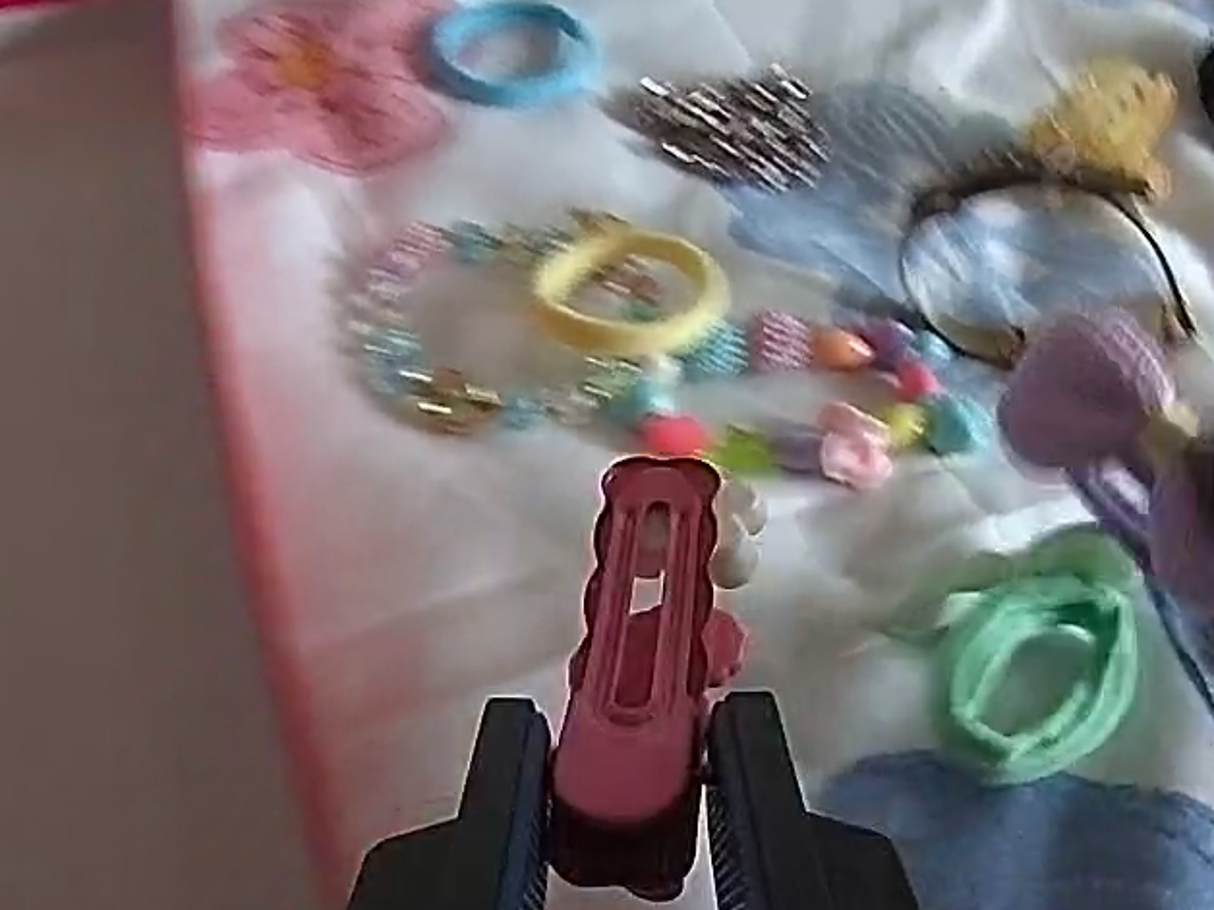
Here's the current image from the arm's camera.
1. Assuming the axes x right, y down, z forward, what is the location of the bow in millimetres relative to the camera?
(63, -5, 155)
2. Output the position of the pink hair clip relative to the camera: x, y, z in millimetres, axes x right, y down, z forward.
(1, 25, 129)
